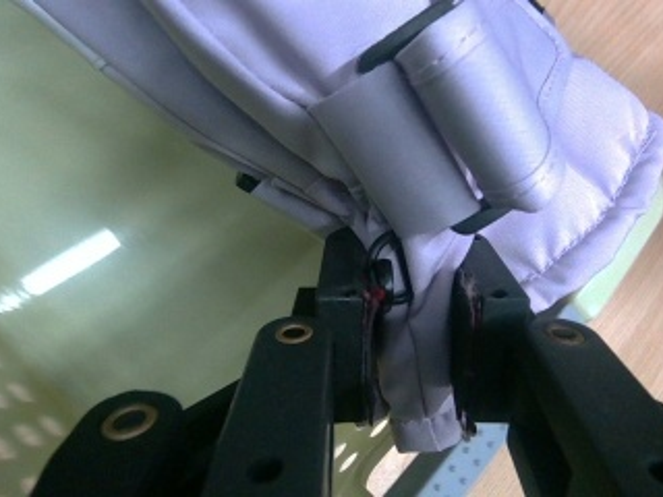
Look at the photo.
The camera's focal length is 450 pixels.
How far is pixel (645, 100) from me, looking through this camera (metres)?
0.258m.
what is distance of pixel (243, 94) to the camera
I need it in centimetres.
7.6cm.
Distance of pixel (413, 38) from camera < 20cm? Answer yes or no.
Yes.
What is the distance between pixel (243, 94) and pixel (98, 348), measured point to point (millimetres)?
130mm.
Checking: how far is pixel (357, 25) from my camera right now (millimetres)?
70mm.
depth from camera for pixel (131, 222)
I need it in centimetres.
18.0cm.
